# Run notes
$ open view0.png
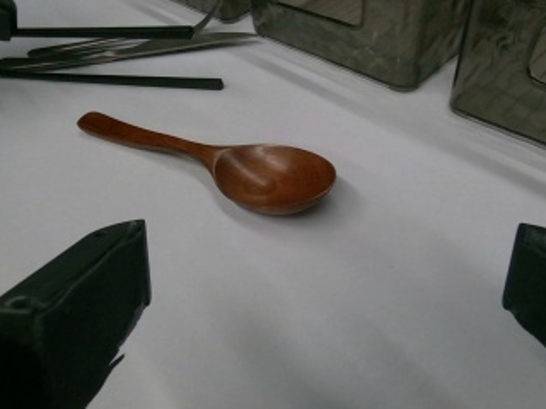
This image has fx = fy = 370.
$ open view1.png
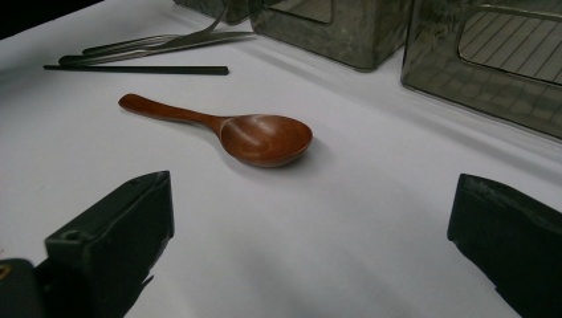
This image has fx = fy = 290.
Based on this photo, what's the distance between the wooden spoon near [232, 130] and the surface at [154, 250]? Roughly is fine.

0.12 meters

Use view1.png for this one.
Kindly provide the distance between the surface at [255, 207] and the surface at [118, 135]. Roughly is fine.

0.14 meters

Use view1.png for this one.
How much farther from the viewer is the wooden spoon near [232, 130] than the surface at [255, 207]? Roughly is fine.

0.03 meters

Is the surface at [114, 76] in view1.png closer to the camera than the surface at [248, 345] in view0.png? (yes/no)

No

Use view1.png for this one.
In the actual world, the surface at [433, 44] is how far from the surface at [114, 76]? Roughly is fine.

0.29 meters

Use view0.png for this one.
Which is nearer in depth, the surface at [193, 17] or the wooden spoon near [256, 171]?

The wooden spoon near [256, 171]

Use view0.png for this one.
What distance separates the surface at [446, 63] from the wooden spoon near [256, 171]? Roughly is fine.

0.15 meters

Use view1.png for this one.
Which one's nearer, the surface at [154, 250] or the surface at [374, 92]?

The surface at [154, 250]

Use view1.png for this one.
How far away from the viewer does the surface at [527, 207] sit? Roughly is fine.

0.06 meters

